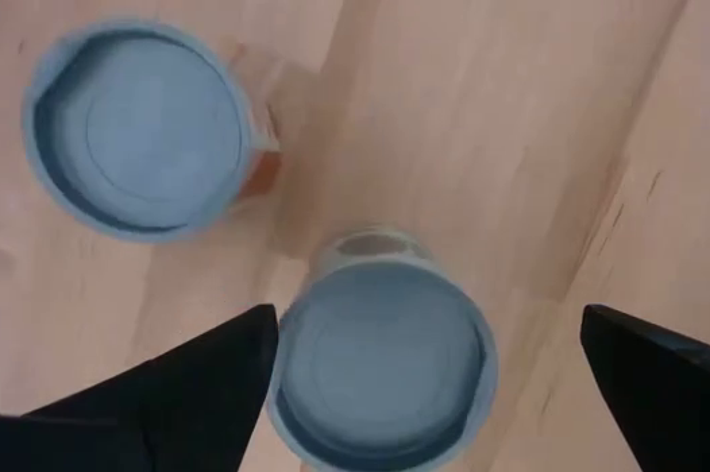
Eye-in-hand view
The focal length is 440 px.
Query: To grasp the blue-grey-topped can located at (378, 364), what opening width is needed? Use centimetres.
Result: 6.4 cm
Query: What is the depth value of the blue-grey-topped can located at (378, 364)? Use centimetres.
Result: 12.6 cm
